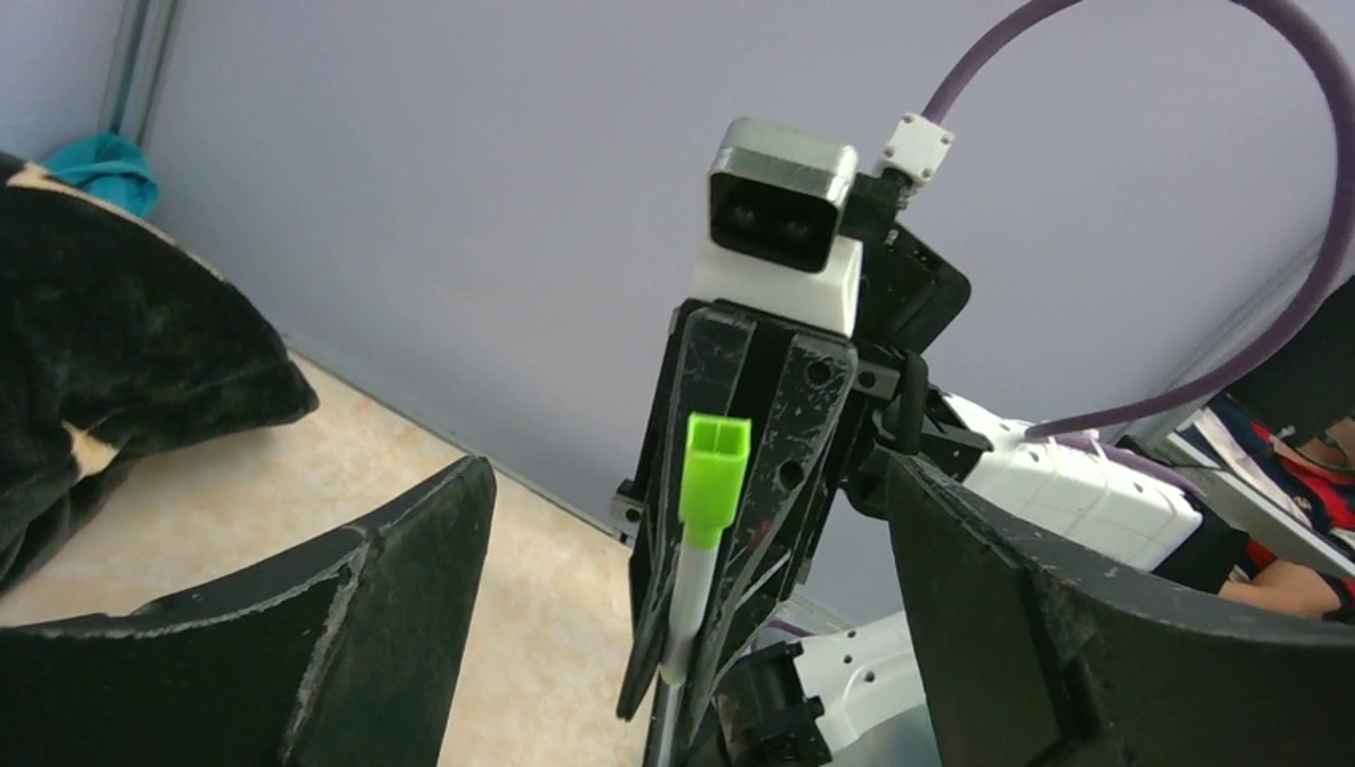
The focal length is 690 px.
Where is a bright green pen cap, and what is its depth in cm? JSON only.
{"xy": [718, 435], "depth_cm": 15.1}
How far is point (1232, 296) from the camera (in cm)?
66.1
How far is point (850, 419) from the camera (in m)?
0.24
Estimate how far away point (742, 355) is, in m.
0.22
